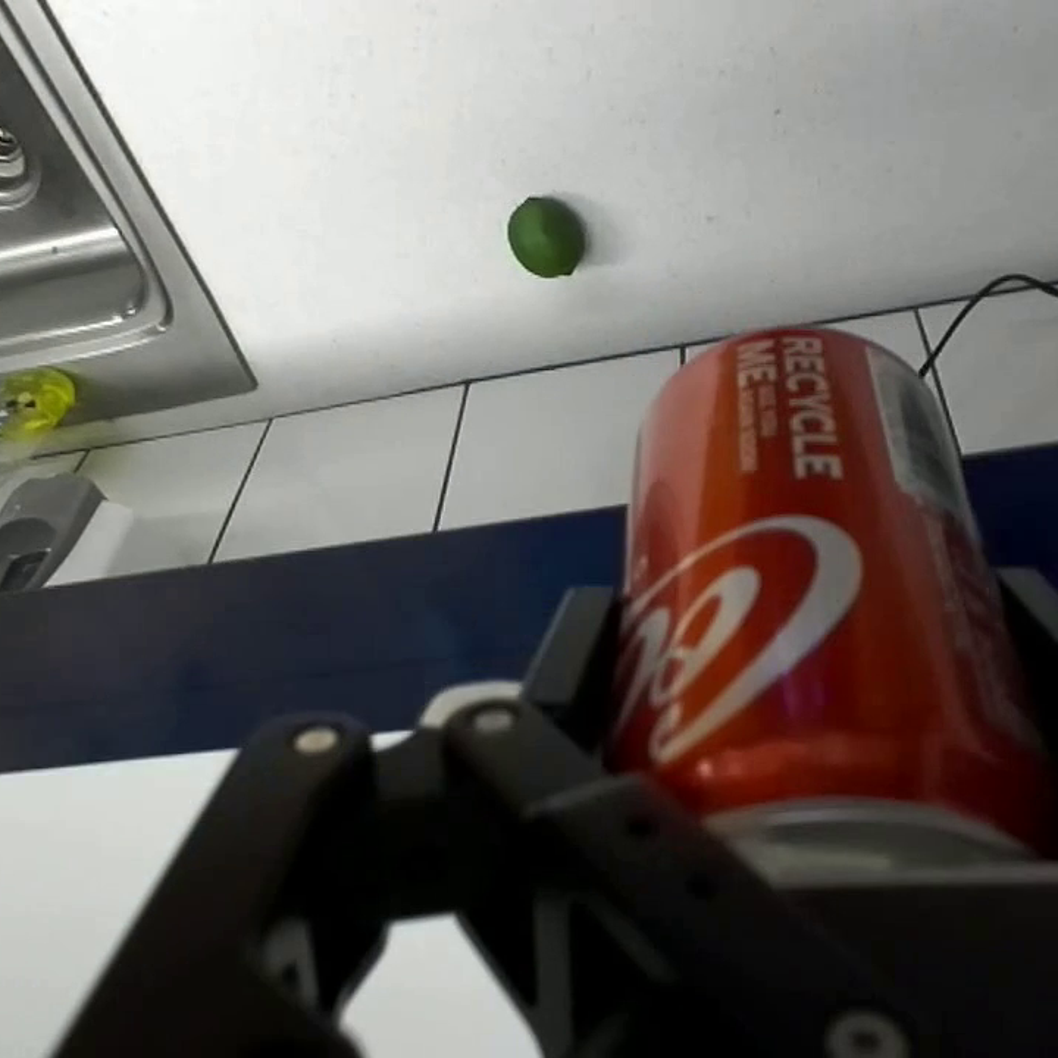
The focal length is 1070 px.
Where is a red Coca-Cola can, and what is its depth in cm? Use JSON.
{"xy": [820, 714], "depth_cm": 12.1}
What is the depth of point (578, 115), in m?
0.820
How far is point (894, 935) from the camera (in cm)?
8.8
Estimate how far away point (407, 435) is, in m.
0.971
